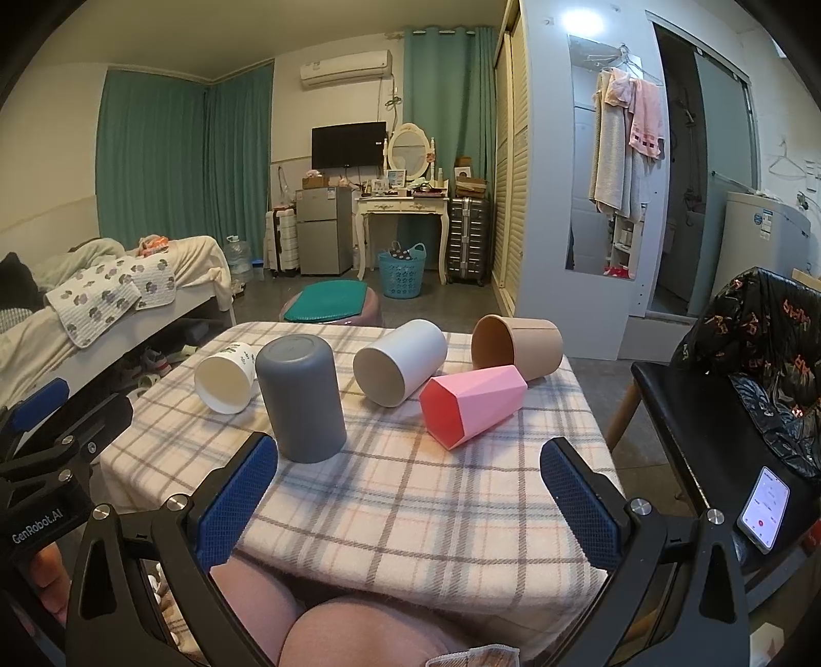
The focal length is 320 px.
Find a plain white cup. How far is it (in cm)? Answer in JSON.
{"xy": [401, 362], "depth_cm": 30.9}
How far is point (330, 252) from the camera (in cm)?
268.6
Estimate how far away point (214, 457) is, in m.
0.255
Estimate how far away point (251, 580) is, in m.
0.169
